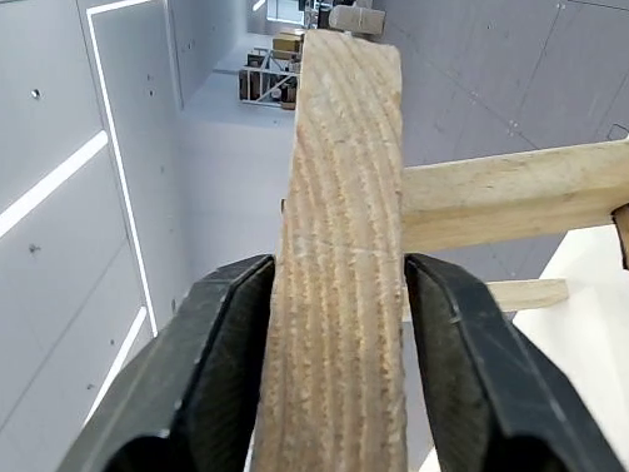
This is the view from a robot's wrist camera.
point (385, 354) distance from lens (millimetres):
74
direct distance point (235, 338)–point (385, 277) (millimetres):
34
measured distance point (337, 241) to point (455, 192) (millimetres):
44
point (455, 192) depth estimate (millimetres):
110
